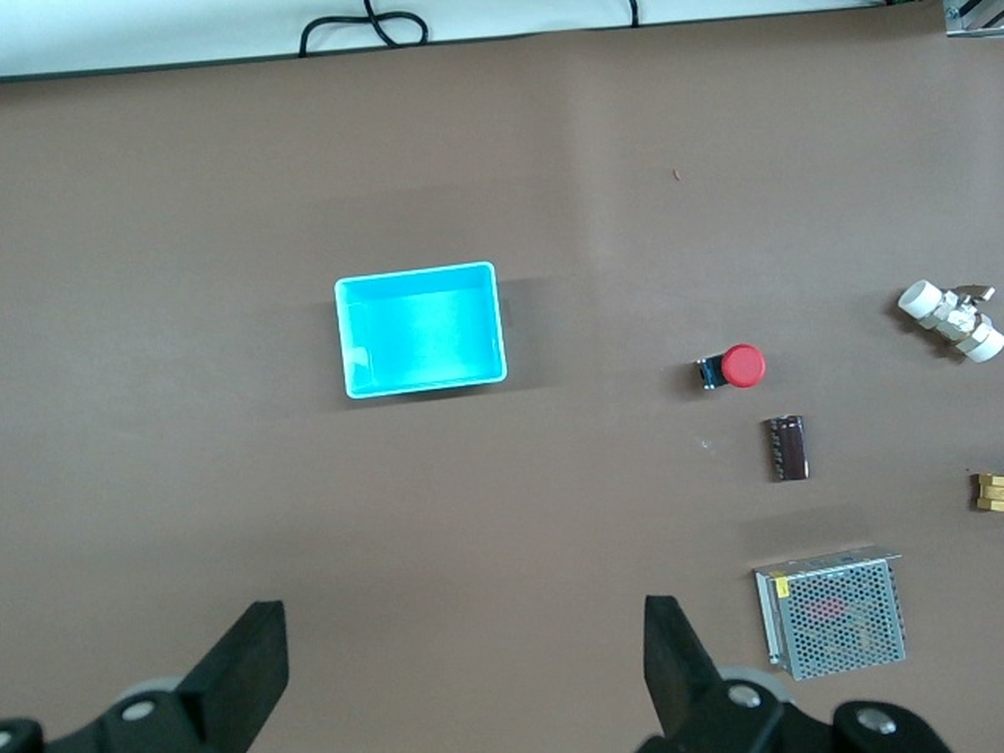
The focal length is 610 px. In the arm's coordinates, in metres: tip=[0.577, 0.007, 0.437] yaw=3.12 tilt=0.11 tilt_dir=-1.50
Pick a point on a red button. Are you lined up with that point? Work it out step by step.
Red button: pixel (744, 364)
Where the gripper would land: (502, 453)
Gap right in the image ≈ 0.217 m
Gap up in the image ≈ 0.083 m
Image right, in the arm's axes = (cos(yaw), sin(yaw)) = (cos(3.12), sin(3.12)) = (-1.000, 0.022)
Image up, in the arm's axes = (-sin(yaw), cos(yaw)) = (-0.022, -1.000)
Move = gap right × image right + gap up × image up = 0.217 × (-1.000, 0.022) + 0.083 × (-0.022, -1.000) = (-0.219, -0.078) m
New position = tip + move = (0.577, 0.007) + (-0.219, -0.078) = (0.358, -0.071) m
Length of the move = √((-0.219)² + (-0.078)²) = 0.232 m
Lined up (within 0.02 m)? 0.232 ≥ 0.02, so no
